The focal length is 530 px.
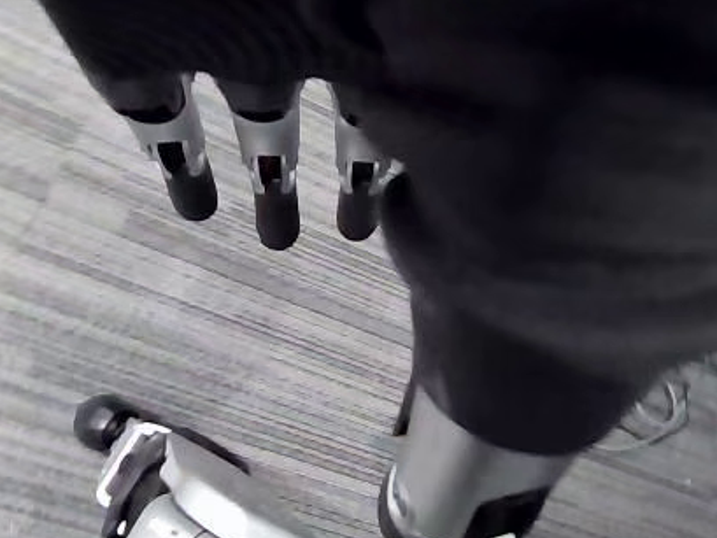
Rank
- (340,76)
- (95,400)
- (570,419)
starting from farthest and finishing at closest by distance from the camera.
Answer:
(95,400)
(570,419)
(340,76)

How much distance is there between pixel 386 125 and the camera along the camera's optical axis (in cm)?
6.9

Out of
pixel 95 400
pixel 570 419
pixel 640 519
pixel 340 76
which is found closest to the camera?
pixel 340 76

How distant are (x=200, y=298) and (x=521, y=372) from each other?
548 millimetres

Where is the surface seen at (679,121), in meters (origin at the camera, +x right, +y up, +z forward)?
(0.031, 0.014, 0.053)

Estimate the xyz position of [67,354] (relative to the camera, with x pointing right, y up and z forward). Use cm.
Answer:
(-30.1, -8.9, 53.5)

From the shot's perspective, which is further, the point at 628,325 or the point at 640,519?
the point at 640,519

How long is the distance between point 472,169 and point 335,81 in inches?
0.81

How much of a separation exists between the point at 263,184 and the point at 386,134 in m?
0.12

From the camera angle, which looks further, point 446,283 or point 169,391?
point 169,391

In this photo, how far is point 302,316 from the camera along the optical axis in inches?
24.70

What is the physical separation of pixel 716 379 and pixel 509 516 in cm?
85.0

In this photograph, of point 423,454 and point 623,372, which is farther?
point 423,454

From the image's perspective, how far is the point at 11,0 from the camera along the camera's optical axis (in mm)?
618

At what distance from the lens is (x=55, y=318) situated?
21.29 inches

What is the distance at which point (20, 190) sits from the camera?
56.4 centimetres

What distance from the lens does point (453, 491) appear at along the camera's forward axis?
11.8 cm

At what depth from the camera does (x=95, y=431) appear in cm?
50.6

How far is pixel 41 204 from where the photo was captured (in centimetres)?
56.7

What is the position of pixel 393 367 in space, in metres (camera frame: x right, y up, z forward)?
(0.044, -0.122, 0.647)

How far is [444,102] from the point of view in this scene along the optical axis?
0.06m

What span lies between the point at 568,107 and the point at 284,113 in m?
0.09

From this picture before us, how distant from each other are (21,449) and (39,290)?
0.16m
